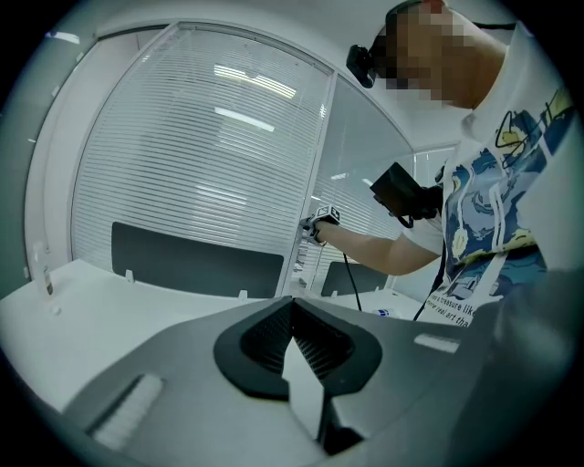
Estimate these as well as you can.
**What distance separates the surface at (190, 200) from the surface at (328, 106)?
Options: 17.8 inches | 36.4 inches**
36.4 inches

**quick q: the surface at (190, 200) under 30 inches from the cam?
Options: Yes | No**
Yes

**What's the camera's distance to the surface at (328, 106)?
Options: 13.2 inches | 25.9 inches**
25.9 inches

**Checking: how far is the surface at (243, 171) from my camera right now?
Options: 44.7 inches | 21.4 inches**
21.4 inches

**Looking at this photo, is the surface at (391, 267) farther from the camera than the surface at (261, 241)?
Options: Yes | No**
No

